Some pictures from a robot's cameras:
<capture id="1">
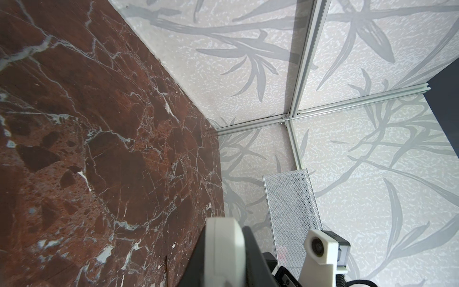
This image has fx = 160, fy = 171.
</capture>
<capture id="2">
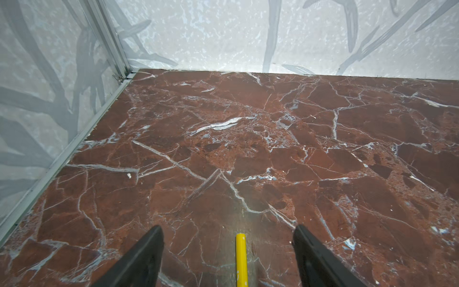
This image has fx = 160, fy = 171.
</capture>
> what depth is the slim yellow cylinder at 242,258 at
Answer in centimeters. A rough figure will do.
16 cm
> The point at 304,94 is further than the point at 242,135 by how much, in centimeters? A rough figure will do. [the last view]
8 cm
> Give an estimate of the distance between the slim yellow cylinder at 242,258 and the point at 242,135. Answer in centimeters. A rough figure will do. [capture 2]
17 cm
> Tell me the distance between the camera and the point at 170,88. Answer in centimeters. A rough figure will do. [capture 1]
43 cm
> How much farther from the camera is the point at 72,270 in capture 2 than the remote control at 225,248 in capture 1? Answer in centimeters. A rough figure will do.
9 cm
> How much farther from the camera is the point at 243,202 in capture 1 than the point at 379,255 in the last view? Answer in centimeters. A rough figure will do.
60 cm
